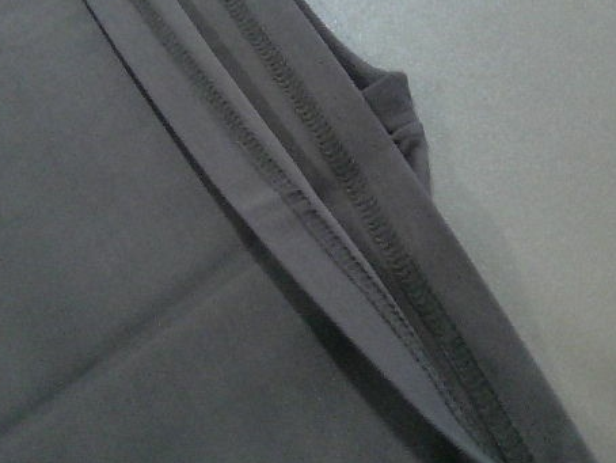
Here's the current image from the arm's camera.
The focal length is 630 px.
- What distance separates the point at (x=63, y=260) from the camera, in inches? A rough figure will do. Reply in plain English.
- From the viewpoint of this photo, the point at (x=63, y=260) is 8 in away.
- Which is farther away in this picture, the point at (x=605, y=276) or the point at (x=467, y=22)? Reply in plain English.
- Between the point at (x=605, y=276) and the point at (x=467, y=22), the object deeper in the scene is the point at (x=467, y=22).
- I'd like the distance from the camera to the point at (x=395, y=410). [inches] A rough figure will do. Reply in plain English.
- The point at (x=395, y=410) sits 7 in from the camera.
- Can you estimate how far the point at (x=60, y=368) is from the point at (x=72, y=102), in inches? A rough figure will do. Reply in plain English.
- The actual distance between the point at (x=72, y=102) and the point at (x=60, y=368) is close to 4 in.
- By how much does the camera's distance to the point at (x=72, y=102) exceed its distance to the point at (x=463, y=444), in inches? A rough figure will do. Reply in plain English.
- The depth of the point at (x=72, y=102) minus the depth of the point at (x=463, y=444) comes out to 2 in.
